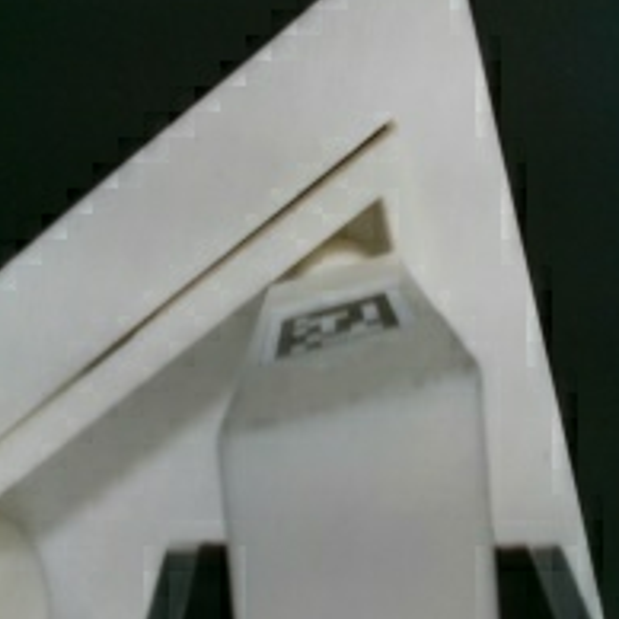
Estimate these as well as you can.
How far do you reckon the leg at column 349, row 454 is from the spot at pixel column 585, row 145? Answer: around 11.9 centimeters
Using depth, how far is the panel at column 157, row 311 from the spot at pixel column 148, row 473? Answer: around 4.4 centimeters
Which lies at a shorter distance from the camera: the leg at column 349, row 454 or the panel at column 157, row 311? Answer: the leg
